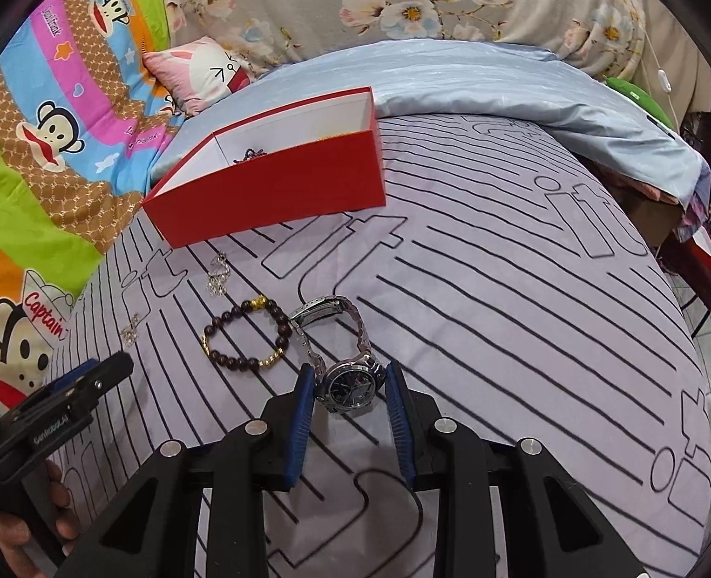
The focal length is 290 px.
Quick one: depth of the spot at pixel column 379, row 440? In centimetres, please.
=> 12.0 centimetres
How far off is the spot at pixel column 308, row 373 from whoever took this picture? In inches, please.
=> 4.3 inches
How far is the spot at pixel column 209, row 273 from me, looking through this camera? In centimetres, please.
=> 22.2 centimetres
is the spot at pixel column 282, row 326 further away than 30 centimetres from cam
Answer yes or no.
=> no
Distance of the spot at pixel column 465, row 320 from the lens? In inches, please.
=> 5.8 inches
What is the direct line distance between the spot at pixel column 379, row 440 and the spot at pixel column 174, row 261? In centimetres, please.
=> 25.5 centimetres
